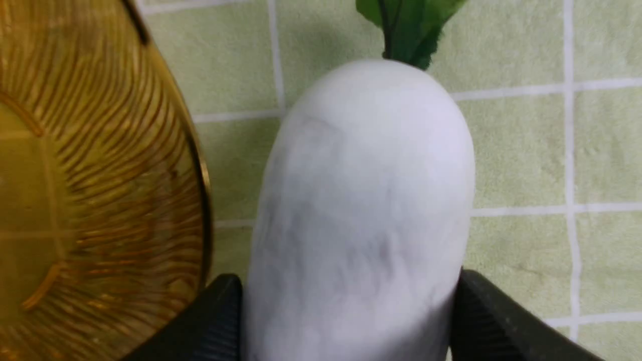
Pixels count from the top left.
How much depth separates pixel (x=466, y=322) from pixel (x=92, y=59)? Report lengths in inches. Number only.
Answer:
2.7
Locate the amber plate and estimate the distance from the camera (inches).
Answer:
(x=75, y=176), 7.1 inches
